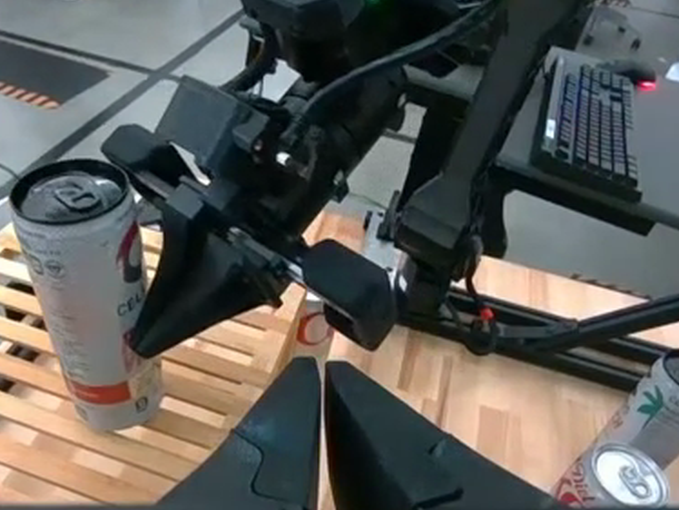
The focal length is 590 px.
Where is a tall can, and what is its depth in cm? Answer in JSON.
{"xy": [71, 200], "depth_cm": 27.0}
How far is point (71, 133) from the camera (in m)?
2.581
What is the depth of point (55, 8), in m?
3.628
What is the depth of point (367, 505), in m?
0.075
